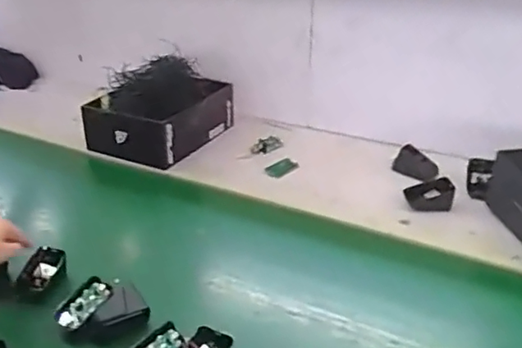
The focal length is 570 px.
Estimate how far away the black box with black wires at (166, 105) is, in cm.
105.5
